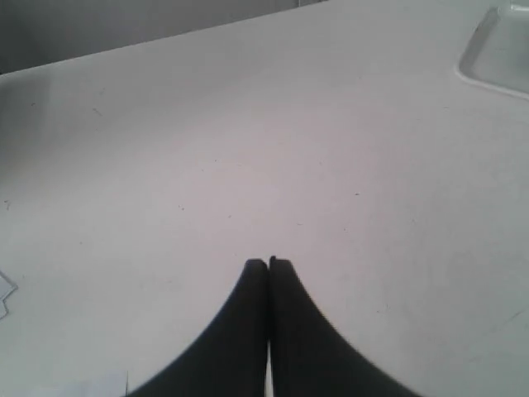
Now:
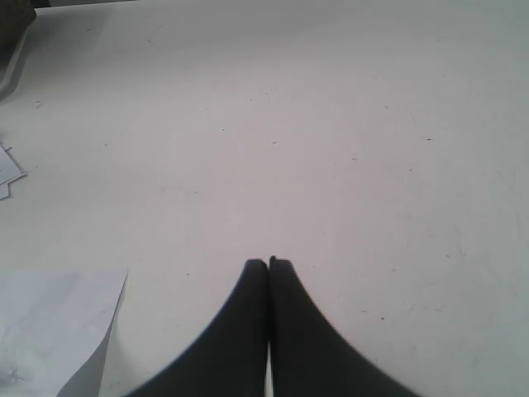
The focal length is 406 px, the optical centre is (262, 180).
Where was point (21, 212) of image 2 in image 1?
[22, 328]
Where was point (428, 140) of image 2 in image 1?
[355, 194]
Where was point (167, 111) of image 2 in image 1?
[128, 194]
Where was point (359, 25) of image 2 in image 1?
[287, 65]
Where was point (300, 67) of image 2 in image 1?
[241, 125]
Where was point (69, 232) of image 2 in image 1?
[69, 342]
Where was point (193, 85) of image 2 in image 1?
[147, 160]
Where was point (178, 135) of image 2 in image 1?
[143, 221]
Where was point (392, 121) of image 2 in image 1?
[324, 177]
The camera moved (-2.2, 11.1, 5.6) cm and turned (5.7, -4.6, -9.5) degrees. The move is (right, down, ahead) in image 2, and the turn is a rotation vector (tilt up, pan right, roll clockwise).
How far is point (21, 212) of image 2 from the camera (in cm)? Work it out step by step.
In image 1: (22, 328)
Lens distortion: small
Corrected for the turn = (22, 328) rotated by (-5.7, 4.6, 9.5) degrees = (32, 328)
Disparity in y = 328 - 212 = 116 px
Pixels from centre = 328 - 180 = 148 px
Depth = (focal length × move down - pixels from centre × move ahead) / disparity = (406 × 11.1 - 148 × 5.6) / 116 = (4506.6 - 828.8) / 116 = 3677.8 / 116 = 31.7 cm
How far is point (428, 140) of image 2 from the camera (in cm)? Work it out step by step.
In image 1: (355, 194)
Lens distortion: small
Corrected for the turn = (355, 194) rotated by (-5.7, 4.6, 9.5) degrees = (384, 254)
Disparity in y = 254 - 140 = 114 px
Pixels from centre = 254 - 180 = 74 px
Depth = (focal length × move down - pixels from centre × move ahead) / disparity = (406 × 11.1 - 74 × 5.6) / 114 = (4506.6 - 414.4) / 114 = 4092.2 / 114 = 35.9 cm
